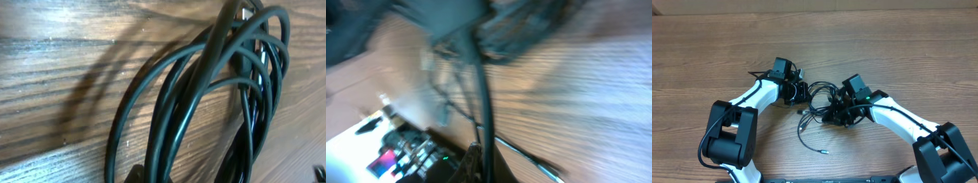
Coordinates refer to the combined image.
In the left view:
Give me the depth of the spot at [23, 95]. Round it. Spell it out.

eight centimetres

How far does the camera sit from the spot at [194, 159]? Round it. Spell it out.

sixteen centimetres

What's the camera depth reading for the spot at [198, 167]? Round it. Spell it out.

sixteen centimetres

Which is the far one, the spot at [302, 30] or the spot at [51, 105]?

the spot at [302, 30]

Tell which is farther away: the spot at [140, 1] or the spot at [273, 18].

the spot at [273, 18]

